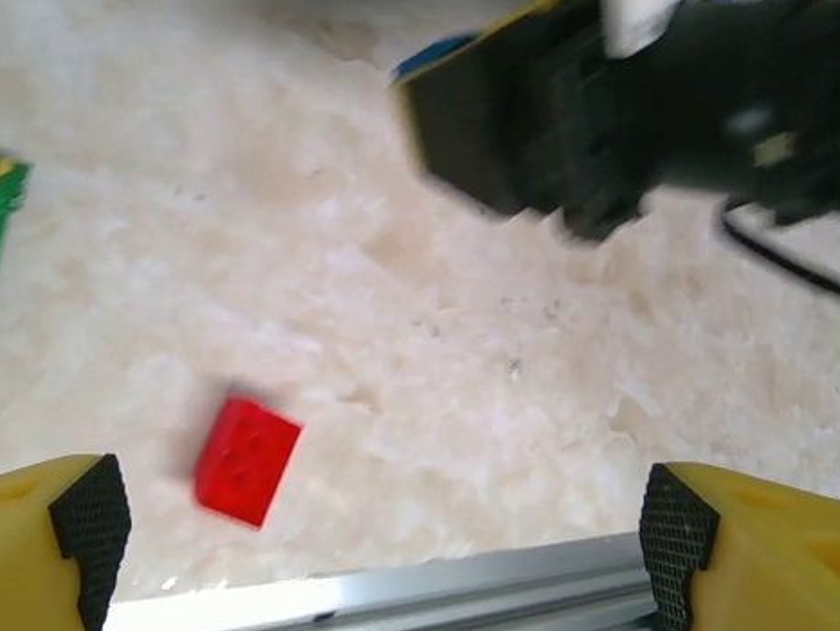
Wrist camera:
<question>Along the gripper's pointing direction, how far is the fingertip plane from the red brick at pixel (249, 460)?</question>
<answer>0.160 metres</answer>
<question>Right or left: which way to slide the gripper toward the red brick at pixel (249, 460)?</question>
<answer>Left</answer>
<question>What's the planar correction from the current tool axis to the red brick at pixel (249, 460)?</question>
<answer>0.057 metres to the left, 0.147 metres down</answer>
